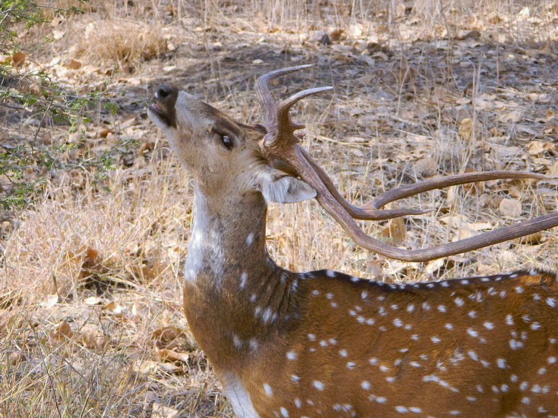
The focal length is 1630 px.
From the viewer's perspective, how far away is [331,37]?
18013mm

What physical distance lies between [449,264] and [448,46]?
7.36m

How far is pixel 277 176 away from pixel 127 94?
935 cm

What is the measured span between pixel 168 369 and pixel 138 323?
0.68 meters

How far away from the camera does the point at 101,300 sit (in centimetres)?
981

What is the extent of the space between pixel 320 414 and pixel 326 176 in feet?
3.77

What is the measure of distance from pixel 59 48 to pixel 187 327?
9088mm

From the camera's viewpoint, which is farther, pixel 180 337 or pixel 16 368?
pixel 180 337

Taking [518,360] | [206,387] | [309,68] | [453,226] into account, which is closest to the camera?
[518,360]

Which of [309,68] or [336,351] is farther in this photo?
[309,68]

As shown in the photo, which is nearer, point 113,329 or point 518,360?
point 518,360

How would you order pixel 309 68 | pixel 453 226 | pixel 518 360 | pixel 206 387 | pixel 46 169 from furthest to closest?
pixel 309 68
pixel 46 169
pixel 453 226
pixel 206 387
pixel 518 360

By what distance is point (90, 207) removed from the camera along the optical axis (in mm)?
10901

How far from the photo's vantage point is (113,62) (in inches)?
664

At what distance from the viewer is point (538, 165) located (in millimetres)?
12292

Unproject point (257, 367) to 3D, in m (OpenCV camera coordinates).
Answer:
(-0.08, 0.59, 6.08)

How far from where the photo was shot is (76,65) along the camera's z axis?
1664cm

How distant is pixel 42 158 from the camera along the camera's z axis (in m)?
8.61

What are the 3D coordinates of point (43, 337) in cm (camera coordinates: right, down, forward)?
(-115, 63, 799)

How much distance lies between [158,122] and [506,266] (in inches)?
137

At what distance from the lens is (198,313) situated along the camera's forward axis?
6.35 m

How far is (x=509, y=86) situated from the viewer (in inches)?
605

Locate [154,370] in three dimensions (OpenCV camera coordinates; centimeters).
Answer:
(-66, 86, 861)
